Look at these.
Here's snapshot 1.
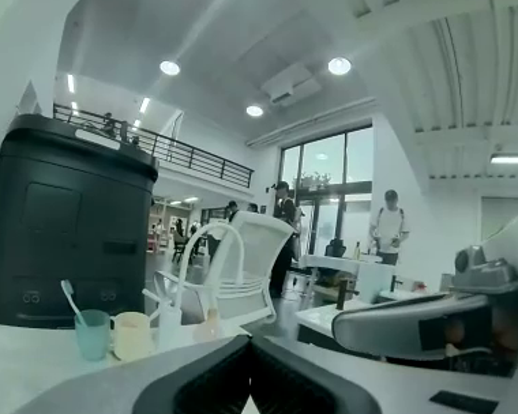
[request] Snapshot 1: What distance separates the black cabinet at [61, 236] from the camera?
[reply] around 0.4 metres
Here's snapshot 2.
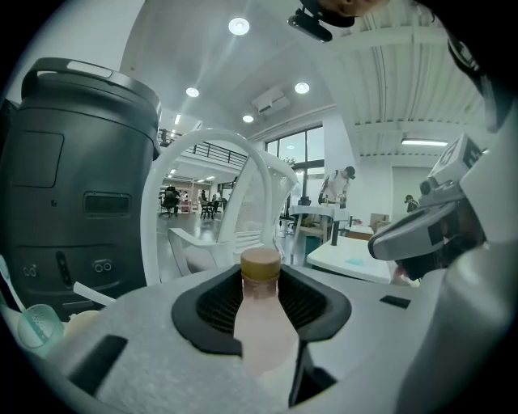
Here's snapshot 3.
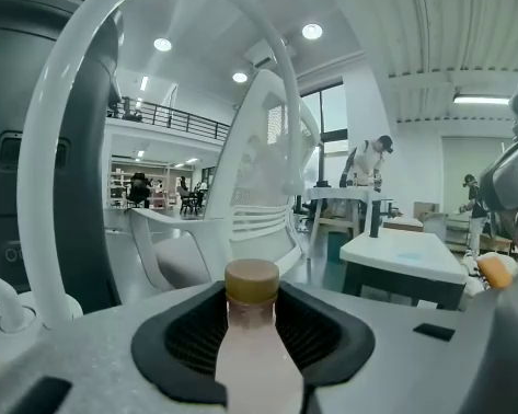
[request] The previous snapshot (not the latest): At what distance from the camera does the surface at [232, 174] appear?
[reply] around 6.2 metres
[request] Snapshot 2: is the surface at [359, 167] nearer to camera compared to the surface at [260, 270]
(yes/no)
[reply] no
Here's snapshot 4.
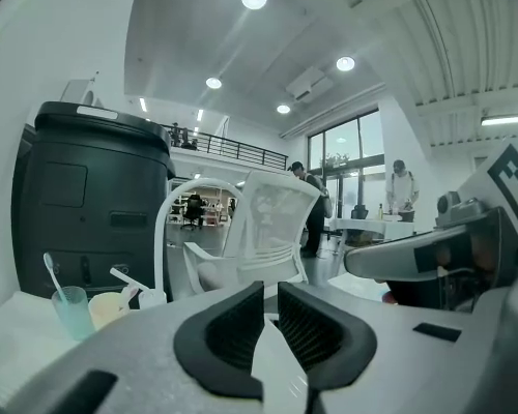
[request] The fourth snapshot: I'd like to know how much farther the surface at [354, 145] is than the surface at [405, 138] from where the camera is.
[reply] around 1.6 metres
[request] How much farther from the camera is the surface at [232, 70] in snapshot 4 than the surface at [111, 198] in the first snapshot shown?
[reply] 3.2 metres
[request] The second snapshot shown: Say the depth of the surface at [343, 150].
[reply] around 3.7 metres
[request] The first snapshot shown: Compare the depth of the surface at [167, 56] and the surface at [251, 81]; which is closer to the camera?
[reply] the surface at [167, 56]
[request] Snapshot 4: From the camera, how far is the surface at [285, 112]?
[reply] around 5.4 metres
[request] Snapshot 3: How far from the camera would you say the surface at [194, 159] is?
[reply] around 5.7 metres
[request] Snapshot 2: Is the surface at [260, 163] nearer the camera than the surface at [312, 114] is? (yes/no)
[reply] yes
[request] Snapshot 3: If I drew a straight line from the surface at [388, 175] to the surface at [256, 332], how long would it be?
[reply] around 4.7 metres
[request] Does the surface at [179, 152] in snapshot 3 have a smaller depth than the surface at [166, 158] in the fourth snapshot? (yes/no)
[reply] no
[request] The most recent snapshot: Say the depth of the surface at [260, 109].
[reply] around 5.6 metres
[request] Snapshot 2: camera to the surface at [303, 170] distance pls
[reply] around 5.1 metres
